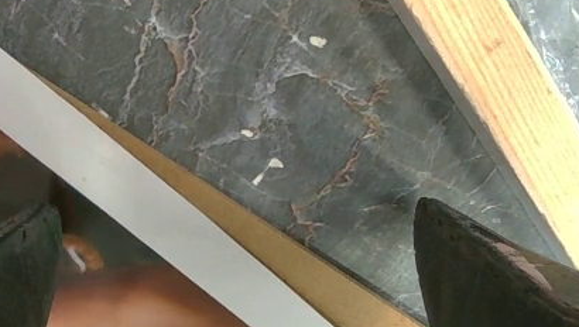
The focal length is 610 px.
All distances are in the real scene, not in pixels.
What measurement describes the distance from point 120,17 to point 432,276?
0.090 meters

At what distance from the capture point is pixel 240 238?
0.155 m

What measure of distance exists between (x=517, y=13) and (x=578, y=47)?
18 mm

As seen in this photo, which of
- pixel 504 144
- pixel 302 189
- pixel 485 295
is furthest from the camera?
pixel 302 189

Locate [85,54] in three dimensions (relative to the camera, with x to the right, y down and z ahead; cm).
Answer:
(-4.7, -2.5, 13.7)

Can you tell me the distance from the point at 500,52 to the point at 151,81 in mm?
76

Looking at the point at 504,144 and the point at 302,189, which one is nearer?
the point at 504,144

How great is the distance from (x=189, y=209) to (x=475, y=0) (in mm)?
81

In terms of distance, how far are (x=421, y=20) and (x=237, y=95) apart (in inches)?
1.80

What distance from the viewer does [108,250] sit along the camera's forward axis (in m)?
0.153

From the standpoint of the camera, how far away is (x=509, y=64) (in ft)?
0.410

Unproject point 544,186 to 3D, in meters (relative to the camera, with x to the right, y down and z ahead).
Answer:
(0.054, 0.005, 0.135)

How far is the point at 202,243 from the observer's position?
0.506ft

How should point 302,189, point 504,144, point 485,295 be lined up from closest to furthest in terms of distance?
point 485,295 → point 504,144 → point 302,189

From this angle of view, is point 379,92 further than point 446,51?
Yes

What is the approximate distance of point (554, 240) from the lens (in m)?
0.146

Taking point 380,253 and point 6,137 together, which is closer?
point 6,137

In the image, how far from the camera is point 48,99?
0.138 meters

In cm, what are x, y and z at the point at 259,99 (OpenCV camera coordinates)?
(-0.7, -1.5, 14.4)

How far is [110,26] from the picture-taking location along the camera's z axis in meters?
0.135

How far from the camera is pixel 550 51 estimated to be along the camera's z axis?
5.68 inches

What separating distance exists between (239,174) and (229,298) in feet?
0.112

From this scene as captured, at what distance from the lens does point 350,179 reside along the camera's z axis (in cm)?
15.3
